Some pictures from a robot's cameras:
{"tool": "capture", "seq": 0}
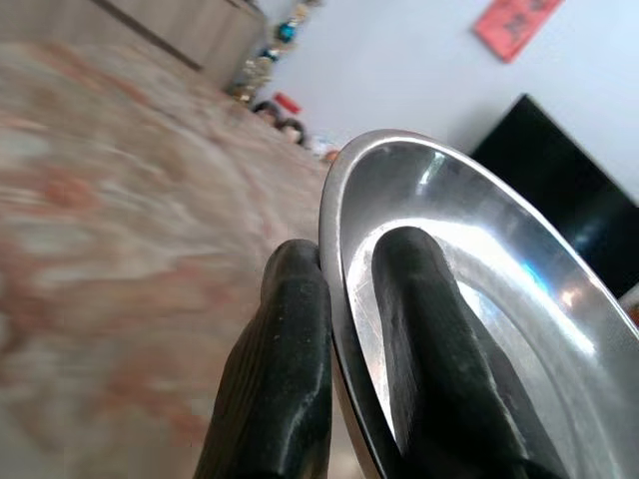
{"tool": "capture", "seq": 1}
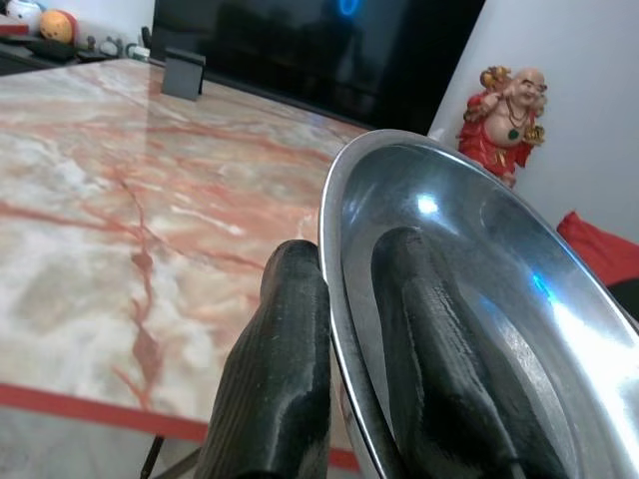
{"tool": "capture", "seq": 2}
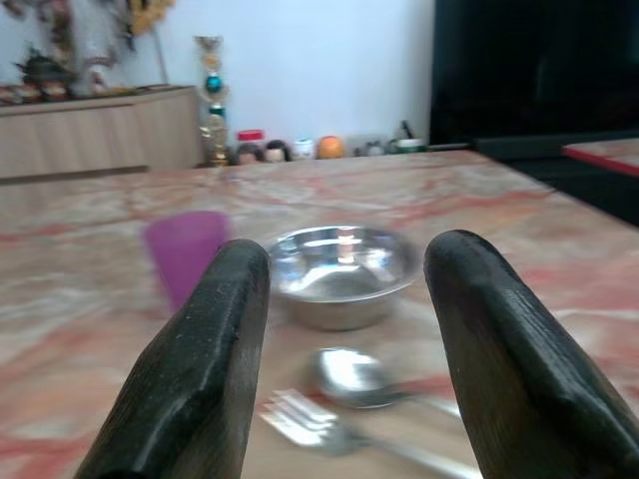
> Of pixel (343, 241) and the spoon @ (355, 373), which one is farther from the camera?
Pixel (343, 241)
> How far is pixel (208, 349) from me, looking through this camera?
0.061m
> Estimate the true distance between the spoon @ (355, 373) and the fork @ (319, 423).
0.038m
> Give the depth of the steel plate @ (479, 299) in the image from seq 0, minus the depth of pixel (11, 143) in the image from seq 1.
-0.209m
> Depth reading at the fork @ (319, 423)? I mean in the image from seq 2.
0.248m
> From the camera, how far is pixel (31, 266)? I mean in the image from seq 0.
0.220m
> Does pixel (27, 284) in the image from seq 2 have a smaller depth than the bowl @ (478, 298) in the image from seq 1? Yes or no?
No
